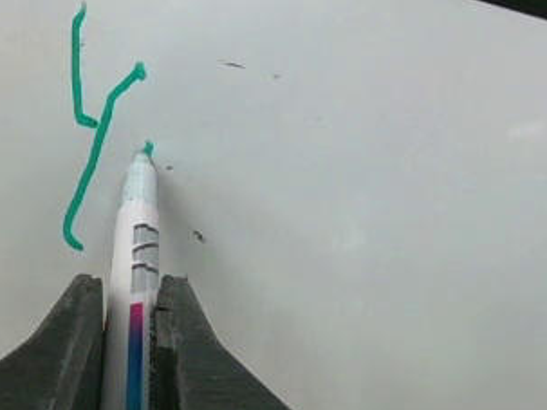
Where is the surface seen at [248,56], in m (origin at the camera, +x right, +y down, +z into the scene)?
(-0.007, -0.035, 0.185)

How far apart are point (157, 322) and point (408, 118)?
0.291 feet

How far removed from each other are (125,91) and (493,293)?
0.331 ft

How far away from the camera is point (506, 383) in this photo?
0.648ft

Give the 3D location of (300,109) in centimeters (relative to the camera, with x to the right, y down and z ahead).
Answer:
(0.6, -2.3, 18.6)

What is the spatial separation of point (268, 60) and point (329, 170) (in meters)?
0.03

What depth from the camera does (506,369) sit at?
0.20 metres

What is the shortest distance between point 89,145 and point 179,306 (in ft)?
0.29

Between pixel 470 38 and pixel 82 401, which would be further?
pixel 470 38

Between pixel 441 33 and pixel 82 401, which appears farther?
pixel 441 33

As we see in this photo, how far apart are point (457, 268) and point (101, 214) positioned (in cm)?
9.1

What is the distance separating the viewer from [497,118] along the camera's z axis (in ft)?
0.60

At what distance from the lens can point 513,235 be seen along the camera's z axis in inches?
7.31

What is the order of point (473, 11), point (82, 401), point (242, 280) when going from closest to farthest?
point (82, 401)
point (473, 11)
point (242, 280)

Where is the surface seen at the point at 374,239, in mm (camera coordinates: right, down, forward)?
(23, 8, 191)

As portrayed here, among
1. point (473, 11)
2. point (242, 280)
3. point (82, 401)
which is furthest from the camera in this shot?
point (242, 280)

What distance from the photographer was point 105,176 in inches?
7.95

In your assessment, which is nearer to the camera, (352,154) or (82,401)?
(82,401)

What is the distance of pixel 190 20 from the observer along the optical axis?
7.31 inches

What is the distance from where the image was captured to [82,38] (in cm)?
19.0

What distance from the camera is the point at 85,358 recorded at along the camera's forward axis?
101mm

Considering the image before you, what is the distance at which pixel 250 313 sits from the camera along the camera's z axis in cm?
20.4

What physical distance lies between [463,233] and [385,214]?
0.02m
